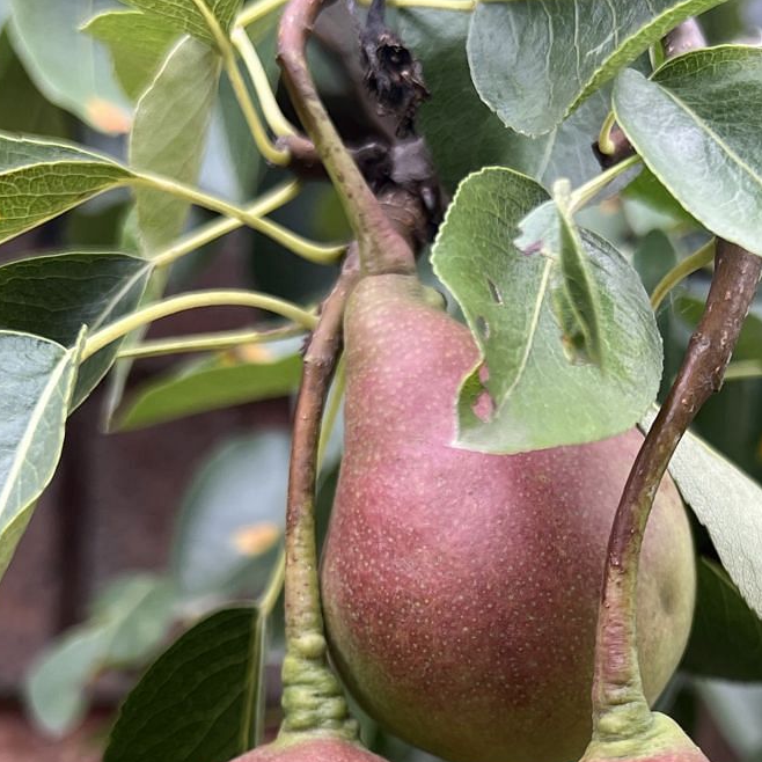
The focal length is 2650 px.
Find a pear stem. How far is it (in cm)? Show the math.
Position in the image: (646, 489)
Endpoints: (596, 747), (734, 244)
Span in the image = √((734 − 596)² + (747 − 244)²) = 522 px
Real span ≈ 5.8 cm
Distance = focal length × real span ÷ span in the image = 2650 × 5.8 ÷ 522 = 29.4 cm
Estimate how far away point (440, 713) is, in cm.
31.5
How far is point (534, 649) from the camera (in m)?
0.31
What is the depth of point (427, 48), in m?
0.35
